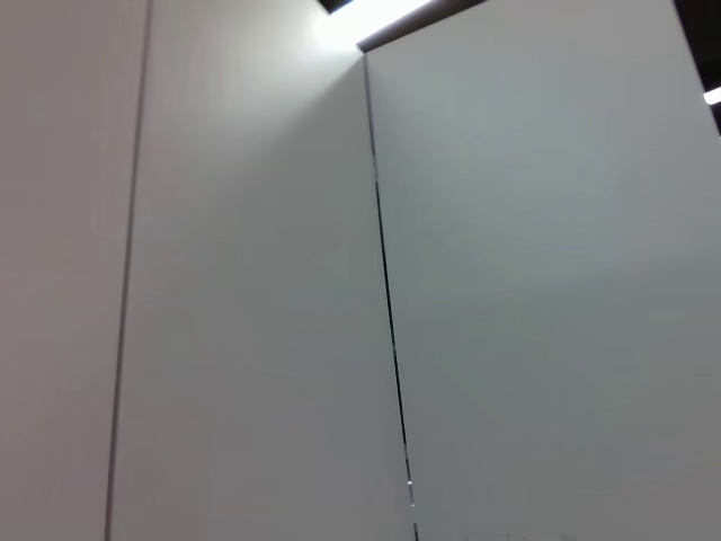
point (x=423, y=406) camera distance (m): 0.801
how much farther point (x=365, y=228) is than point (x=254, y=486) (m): 0.338
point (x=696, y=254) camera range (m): 0.710
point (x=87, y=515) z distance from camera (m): 0.416
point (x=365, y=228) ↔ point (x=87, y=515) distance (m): 0.544
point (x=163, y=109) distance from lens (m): 0.585
